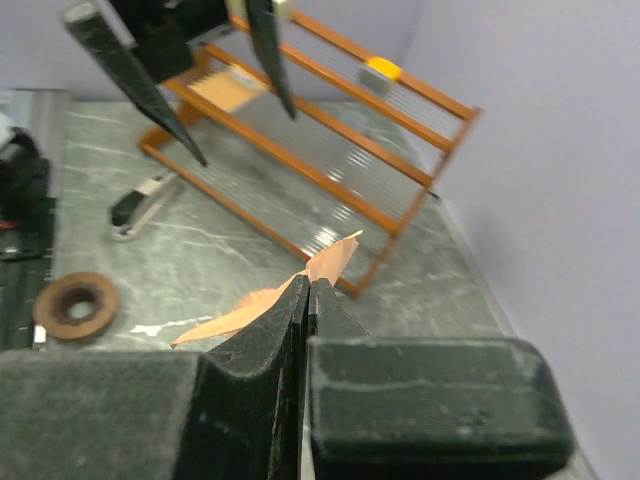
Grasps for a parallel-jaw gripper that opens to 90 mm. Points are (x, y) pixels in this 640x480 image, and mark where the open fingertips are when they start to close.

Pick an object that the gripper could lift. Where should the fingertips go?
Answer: [[83, 308], [123, 286]]

